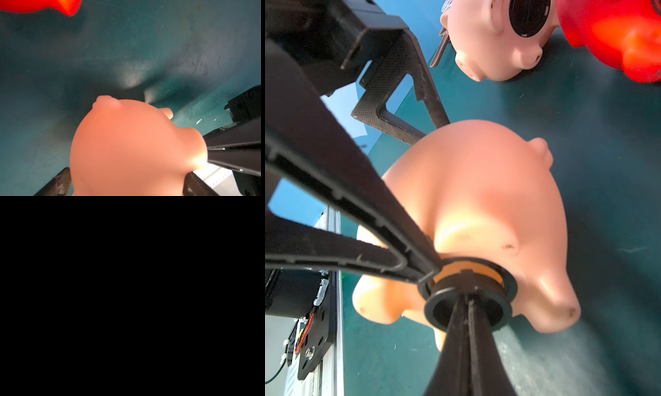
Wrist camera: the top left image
**Need to align with the pig at pixel (130, 144): what's my horizontal and vertical correction?**
0.004 m to the right, 0.027 m up

